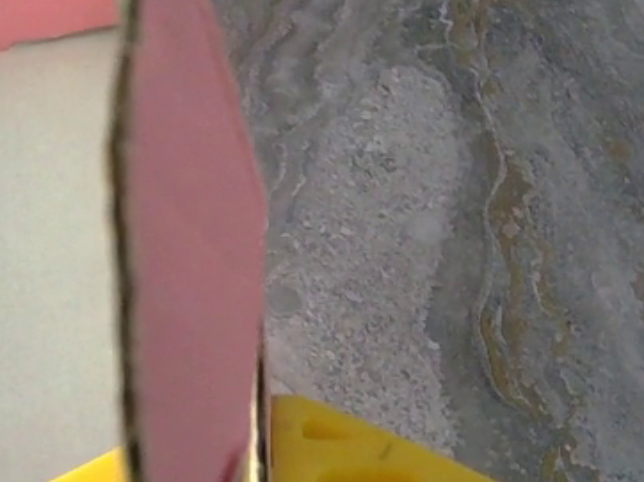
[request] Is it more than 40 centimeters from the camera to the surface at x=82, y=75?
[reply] No.
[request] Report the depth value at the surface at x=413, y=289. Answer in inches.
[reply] 9.3 inches.
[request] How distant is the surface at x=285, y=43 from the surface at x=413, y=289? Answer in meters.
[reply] 0.107 meters.
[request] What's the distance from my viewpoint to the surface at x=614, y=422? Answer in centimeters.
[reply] 22.6 centimeters.
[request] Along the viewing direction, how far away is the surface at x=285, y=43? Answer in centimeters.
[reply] 26.6 centimeters.
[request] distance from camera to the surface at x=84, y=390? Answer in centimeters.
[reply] 21.9 centimeters.
